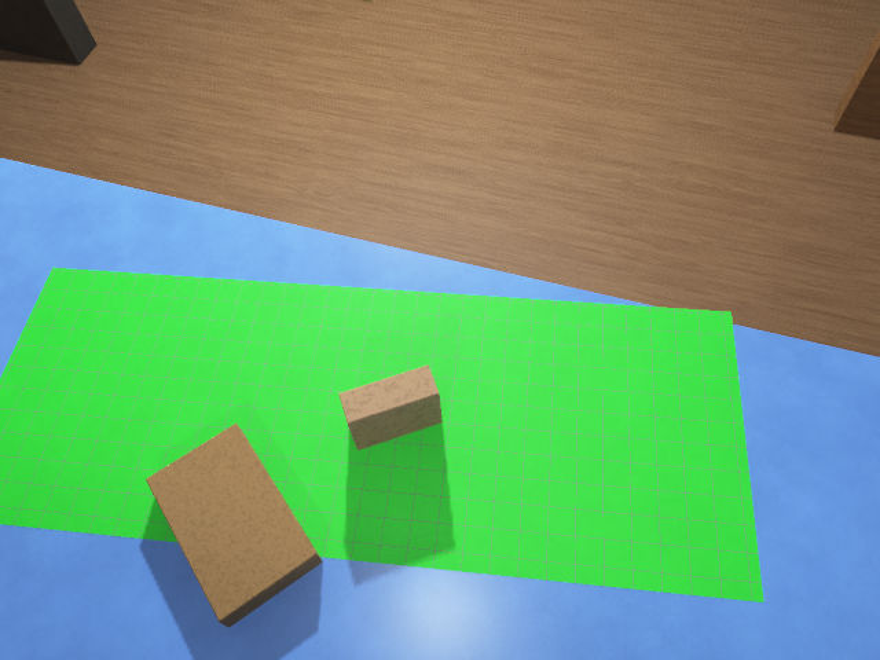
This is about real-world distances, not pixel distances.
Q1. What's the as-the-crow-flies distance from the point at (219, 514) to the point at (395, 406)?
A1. approximately 16.4cm

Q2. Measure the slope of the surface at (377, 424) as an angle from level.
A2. approximately 90 degrees

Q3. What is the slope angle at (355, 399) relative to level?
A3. approximately 0 degrees

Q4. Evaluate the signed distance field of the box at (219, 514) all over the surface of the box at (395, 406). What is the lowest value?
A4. approximately 7.2cm

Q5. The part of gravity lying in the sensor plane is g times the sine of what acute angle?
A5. approximately 31 degrees

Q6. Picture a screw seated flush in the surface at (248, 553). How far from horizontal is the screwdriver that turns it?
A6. approximately 90 degrees

